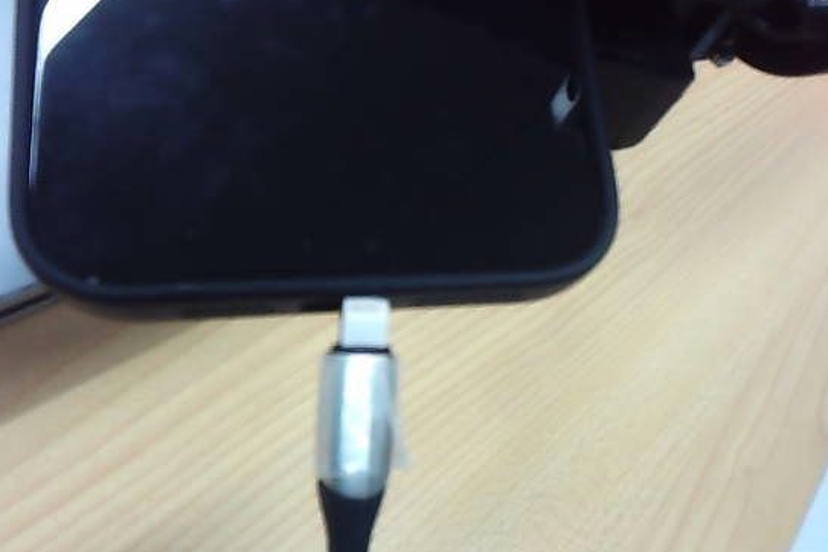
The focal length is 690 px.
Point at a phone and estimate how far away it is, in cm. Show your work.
Location: (310, 134)
Endpoints: (11, 141), (606, 141)
Span in pixels = 606 - 11 = 595 px
True span ≈ 7.6 cm
Depth = focal length · true span / span in pixels = 690 · 7.6 / 595 = 8.8 cm
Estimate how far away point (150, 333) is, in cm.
17.3
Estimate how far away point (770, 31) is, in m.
0.126
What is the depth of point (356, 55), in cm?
9.2
